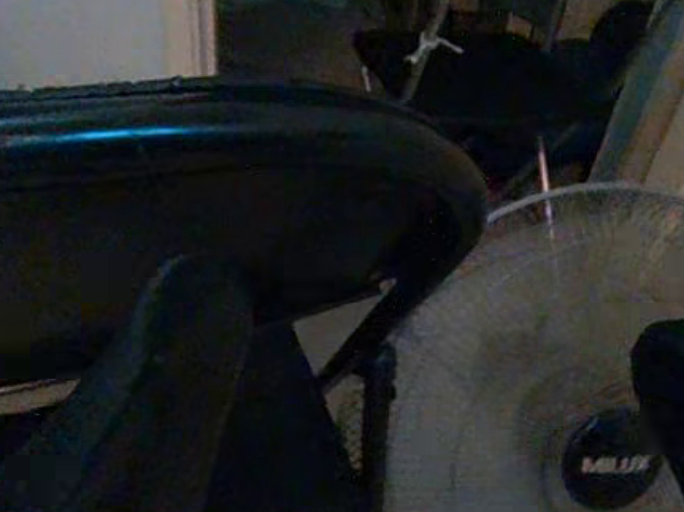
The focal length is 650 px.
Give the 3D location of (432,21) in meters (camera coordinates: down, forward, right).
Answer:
(-0.283, 0.784, 0.110)

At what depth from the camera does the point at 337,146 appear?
0.622 feet

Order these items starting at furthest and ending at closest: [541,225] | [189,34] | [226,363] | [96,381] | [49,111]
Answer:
[189,34] > [541,225] > [49,111] > [226,363] > [96,381]

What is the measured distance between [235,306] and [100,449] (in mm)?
38

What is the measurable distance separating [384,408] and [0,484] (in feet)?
1.23

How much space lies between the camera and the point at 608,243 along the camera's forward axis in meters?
0.49

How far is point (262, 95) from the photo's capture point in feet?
0.59

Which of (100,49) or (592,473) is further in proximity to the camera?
(100,49)

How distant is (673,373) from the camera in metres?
0.09

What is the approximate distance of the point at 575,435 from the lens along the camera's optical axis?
49.0 cm

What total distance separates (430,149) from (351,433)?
31.4 cm

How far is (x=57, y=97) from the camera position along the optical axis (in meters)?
0.17

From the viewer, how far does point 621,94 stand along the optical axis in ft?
3.28

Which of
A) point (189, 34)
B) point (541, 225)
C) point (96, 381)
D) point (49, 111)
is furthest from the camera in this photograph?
point (189, 34)

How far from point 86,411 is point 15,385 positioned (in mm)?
269

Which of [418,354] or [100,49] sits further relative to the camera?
[100,49]

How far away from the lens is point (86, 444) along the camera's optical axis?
6.4cm

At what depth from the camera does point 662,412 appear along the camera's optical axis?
0.09 m

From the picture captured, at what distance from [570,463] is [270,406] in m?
0.24

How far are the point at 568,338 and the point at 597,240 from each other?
8.0 centimetres

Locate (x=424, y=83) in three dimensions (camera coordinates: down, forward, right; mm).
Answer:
(-251, 944, 121)

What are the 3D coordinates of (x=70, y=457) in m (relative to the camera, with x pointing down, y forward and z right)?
(0.019, 0.063, -0.026)
